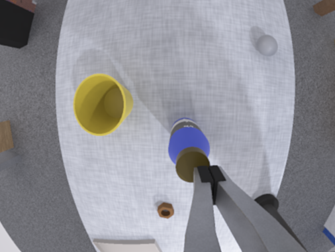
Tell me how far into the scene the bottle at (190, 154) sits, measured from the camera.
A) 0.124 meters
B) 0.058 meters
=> A
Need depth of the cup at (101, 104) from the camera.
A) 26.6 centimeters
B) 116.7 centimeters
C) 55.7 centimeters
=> A
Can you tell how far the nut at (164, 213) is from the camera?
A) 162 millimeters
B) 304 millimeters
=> B
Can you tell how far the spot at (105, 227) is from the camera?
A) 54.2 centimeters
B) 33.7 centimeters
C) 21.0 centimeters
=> B
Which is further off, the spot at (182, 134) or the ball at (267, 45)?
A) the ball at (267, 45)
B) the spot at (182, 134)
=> A
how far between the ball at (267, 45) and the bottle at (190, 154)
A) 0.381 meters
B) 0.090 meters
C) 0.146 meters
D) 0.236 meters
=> D
